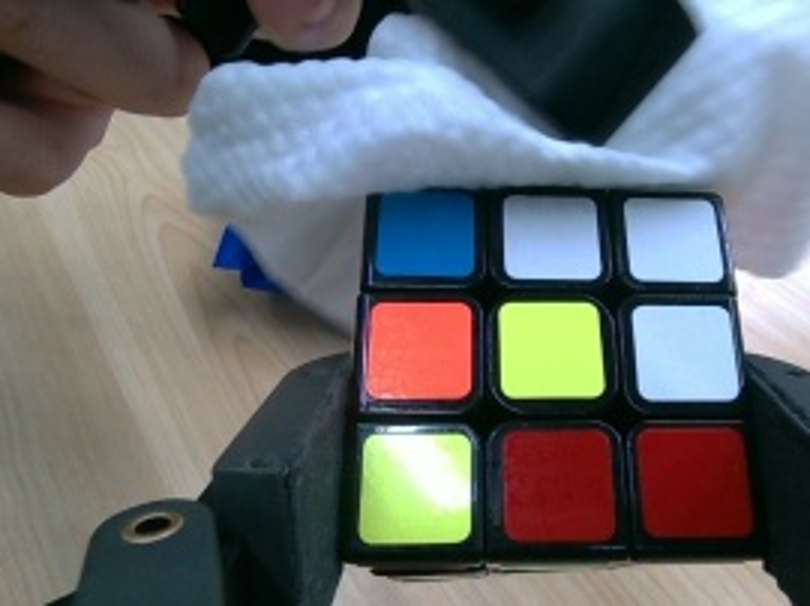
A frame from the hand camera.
In this image, is the scrambled puzzle cube narrower than 3 cm?
A. Yes B. No
Answer: B
Could you estimate how far the scrambled puzzle cube is from the camera?
A. 33.5 cm B. 8.7 cm C. 17.0 cm
Answer: B
